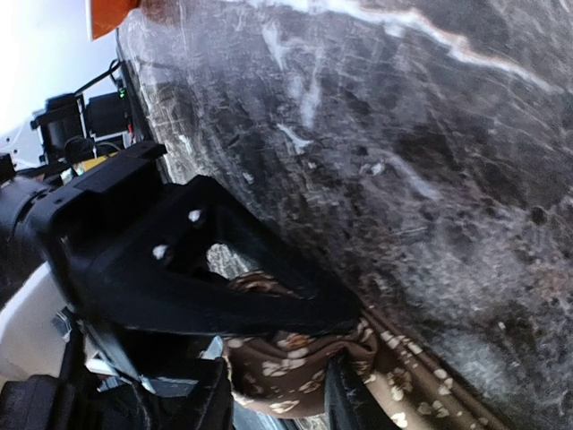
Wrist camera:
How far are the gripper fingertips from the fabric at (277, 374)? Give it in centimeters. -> 0.6 centimeters
